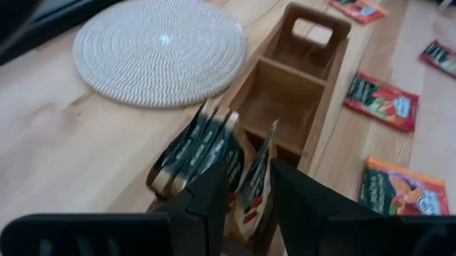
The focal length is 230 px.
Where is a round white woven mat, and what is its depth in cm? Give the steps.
Pixel: (160, 49)
Edge pixels: (73, 54), (246, 54)
Apparent size = 246 - 73 = 173 px
True size: about 18.9 cm
Distance from the camera = focal length * true size / apparent size = 230 * 18.9 / 173 = 25.1 cm
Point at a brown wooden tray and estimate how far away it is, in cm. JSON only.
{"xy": [313, 92], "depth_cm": 20.9}
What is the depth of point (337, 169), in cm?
20.8
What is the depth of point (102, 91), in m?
0.22
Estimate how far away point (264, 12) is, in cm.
33.9
